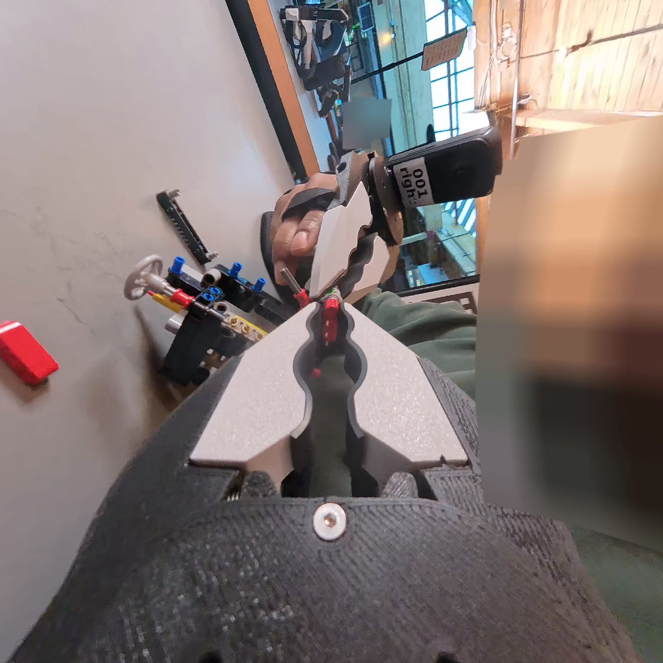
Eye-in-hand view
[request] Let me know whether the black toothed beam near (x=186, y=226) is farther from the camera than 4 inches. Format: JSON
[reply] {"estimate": true}
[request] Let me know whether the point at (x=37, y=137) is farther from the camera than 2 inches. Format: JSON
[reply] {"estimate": true}
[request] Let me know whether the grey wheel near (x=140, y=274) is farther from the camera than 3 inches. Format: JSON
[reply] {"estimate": true}
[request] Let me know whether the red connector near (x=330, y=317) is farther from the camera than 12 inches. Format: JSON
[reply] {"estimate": false}
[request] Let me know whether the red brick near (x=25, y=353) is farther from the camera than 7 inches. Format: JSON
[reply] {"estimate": false}
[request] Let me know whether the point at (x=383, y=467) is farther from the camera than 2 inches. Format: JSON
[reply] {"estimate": true}
